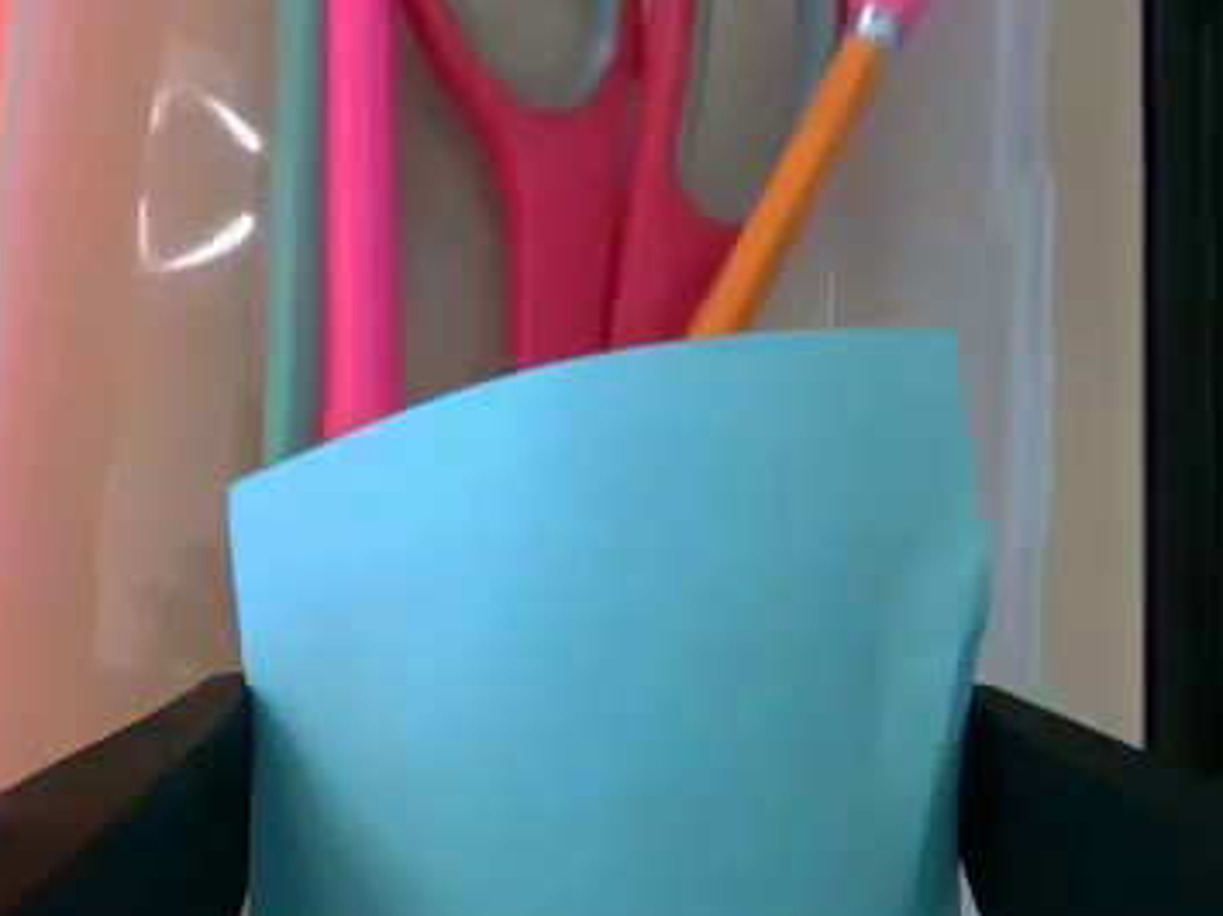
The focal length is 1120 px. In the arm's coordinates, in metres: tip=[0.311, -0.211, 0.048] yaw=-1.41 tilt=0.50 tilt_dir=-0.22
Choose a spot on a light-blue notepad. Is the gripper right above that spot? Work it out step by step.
Light-blue notepad: at (601, 742)
Where the gripper would land: (628, 739)
Gap right in the picture ≈ -0.010 m
Gap up in the picture ≈ 0.002 m
Picture right, in the arm's axes = (cos(yaw), sin(yaw)) = (cos(-1.41), sin(-1.41)) = (0.160, -0.987)
Picture up, in the arm's axes = (-sin(yaw), cos(yaw)) = (0.987, 0.160)
Move = gap right * picture right + gap up * picture up = -0.010 * (0.160, -0.987) + 0.002 * (0.987, 0.160) = (0.000, 0.010) m
New position = tip + move = (0.311, -0.211) + (0.000, 0.010) = (0.311, -0.201) m
Length of the move = sqrt(0.000^2 + 0.010^2) = 0.010 m
Lined up (within 0.02 m)? 0.010 < 0.02, so yes
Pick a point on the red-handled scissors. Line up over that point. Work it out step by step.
Red-handled scissors: at (601, 87)
Where the gripper would land: (628, 739)
Gap right in the picture ≈ 0.010 m (as if seen from straight overhead; perspective puts the point's pixel left of the landing spot)
Gap up in the picture ≈ 0.094 m
Picture right, in the arm's axes = (cos(yaw), sin(yaw)) = (cos(-1.41), sin(-1.41)) = (0.160, -0.987)
Picture up, in the arm's axes = (-sin(yaw), cos(yaw)) = (0.987, 0.160)
Move = gap right * picture right + gap up * picture up = 0.010 * (0.160, -0.987) + 0.094 * (0.987, 0.160) = (0.094, 0.005) m
New position = tip + move = (0.311, -0.211) + (0.094, 0.005) = (0.405, -0.206) m
Length of the move = sqrt(0.094^2 + 0.005^2) = 0.094 m
Lined up to begin with (within 0.02 m)? 0.094 >= 0.02, so no
